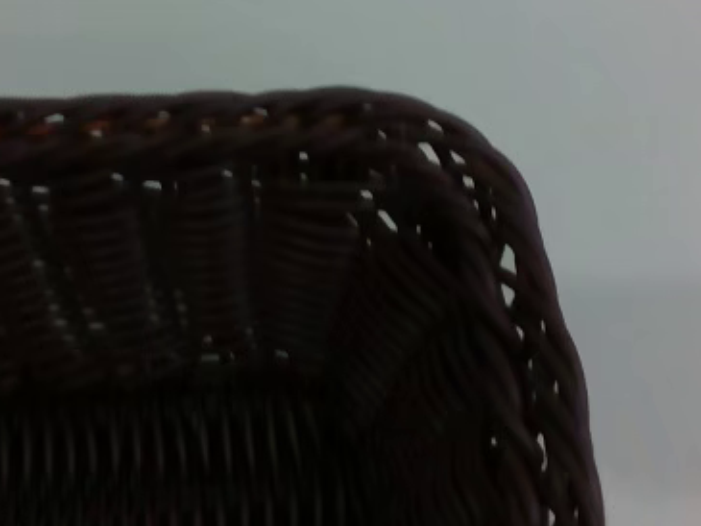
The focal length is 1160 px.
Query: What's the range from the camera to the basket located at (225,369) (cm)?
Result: Approximately 32.6 cm.
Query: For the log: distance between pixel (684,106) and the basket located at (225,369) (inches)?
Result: Approximately 6.4 in.
